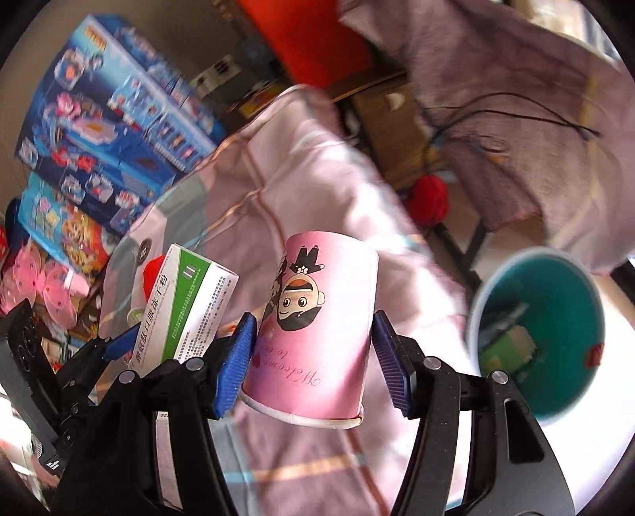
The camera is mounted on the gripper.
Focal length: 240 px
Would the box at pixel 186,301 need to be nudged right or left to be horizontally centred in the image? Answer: Right
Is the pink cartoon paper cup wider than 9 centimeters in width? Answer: No
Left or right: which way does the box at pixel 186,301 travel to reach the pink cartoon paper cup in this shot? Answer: Right
